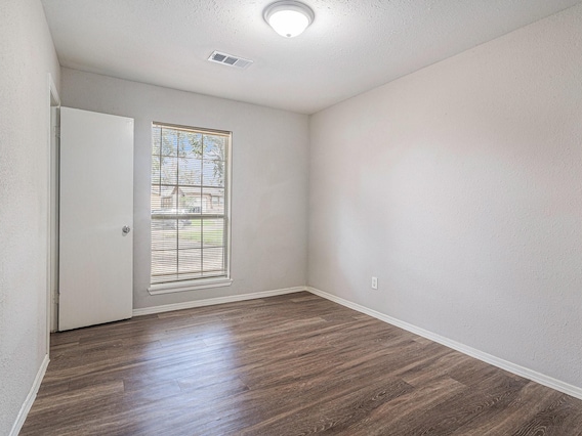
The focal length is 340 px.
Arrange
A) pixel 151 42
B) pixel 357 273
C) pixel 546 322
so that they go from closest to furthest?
pixel 546 322 → pixel 151 42 → pixel 357 273

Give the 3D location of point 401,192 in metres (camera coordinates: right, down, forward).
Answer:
(1.14, -0.26, 3.52)

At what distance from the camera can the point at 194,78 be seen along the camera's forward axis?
3.68m

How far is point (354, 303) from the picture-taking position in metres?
4.17

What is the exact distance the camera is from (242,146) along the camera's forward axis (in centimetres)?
446

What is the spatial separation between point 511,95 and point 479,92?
0.28 m

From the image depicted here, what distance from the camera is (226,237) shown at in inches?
177

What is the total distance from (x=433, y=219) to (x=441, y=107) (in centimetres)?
103

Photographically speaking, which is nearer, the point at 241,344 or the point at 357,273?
the point at 241,344

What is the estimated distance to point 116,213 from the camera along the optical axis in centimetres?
354

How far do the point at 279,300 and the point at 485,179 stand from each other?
9.29 feet

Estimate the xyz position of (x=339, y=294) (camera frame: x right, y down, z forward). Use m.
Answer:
(0.63, 0.99, 4.42)

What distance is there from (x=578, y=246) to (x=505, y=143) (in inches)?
35.2

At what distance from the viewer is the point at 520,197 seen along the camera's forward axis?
2.52 metres

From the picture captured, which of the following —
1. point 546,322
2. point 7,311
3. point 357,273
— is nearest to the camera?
point 7,311

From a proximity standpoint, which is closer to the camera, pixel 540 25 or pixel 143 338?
pixel 540 25

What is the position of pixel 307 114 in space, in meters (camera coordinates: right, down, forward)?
(0.25, -1.50, 4.94)

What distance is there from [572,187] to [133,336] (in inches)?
146

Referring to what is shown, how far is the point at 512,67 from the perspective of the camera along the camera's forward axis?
2.56 m

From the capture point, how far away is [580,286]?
2201 mm

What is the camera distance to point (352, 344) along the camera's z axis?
3.06m

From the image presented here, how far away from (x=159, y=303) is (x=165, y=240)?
732 mm

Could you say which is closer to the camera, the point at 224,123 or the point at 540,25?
the point at 540,25
